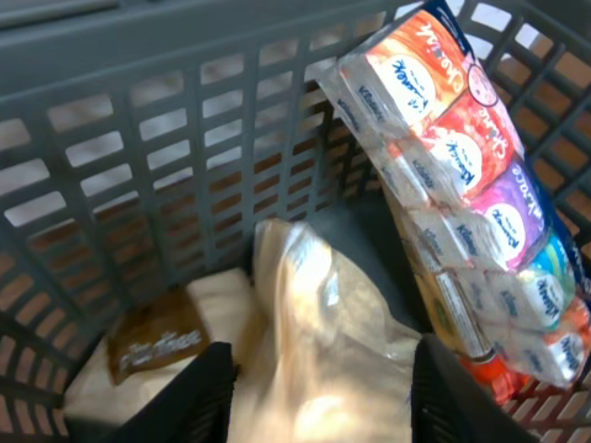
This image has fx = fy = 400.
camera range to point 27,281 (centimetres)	21.1
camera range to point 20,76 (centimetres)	14.8
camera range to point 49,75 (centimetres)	15.4
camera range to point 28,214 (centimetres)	19.1
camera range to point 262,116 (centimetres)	25.0
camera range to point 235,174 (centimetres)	27.4
